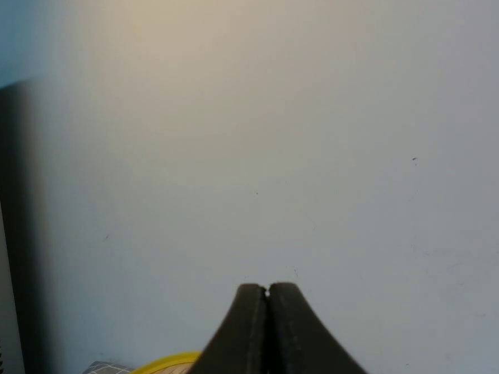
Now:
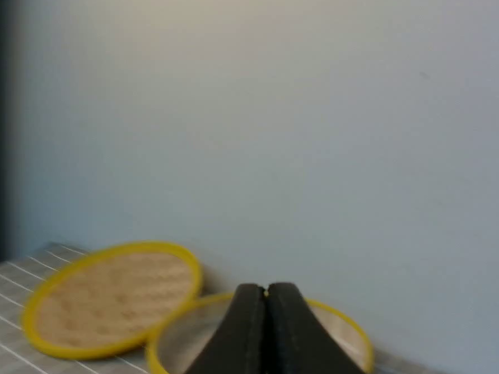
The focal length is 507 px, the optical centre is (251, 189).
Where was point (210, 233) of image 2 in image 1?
hidden
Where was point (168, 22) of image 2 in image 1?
[187, 142]
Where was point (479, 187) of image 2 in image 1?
out of view
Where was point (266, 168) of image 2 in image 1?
[293, 268]
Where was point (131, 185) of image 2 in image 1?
[166, 296]
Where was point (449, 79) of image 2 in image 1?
[454, 169]
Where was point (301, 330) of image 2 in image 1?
on the gripper
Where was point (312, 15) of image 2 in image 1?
[316, 123]
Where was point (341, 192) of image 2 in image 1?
[370, 286]
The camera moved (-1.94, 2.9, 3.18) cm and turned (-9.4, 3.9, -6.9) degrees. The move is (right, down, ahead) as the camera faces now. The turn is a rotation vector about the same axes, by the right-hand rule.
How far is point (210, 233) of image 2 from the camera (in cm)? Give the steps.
Same point in image 1: hidden, so can't triangulate
Depth: about 86.4 cm
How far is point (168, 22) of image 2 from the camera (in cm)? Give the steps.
Same point in image 1: (187, 142)
Lens distortion: small
Corrected for the turn = (187, 142) rotated by (9.4, -3.9, 6.9) degrees = (161, 45)
Parallax in y = 45 - 22 = 23 px
Pixels from centre = 45 - 189 = -144 px
Depth = (focal length * move down - pixels from centre * move ahead) / parallax = (507 * 2.9 - (-144) * 3.18) / 23 = (1470.3 - (-457.92)) / 23 = 1928.22 / 23 = 83.8 cm
